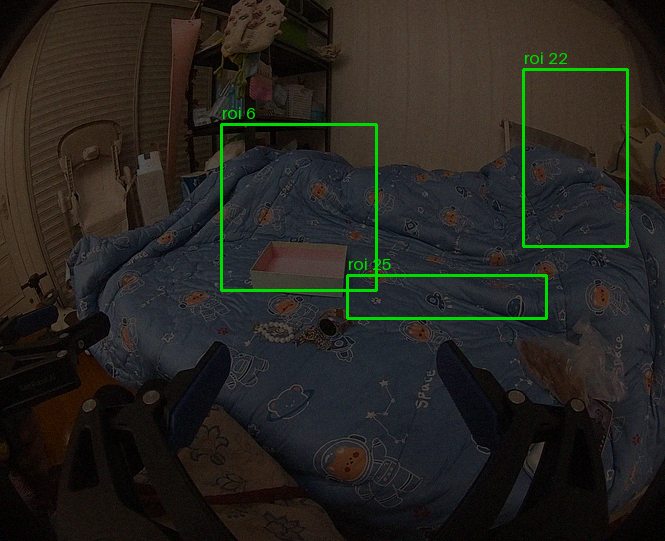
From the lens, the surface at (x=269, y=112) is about 106.1 cm away.
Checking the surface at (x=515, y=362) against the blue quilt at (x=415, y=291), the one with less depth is the surface at (x=515, y=362).
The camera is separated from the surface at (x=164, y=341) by 37.2 cm.
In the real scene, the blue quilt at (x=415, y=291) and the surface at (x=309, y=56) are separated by 145.8 cm, point to point.
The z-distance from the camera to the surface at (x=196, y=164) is 120.9 cm.
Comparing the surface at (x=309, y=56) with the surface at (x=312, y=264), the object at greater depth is the surface at (x=309, y=56).
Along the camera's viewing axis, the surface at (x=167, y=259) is 63.0 cm out.
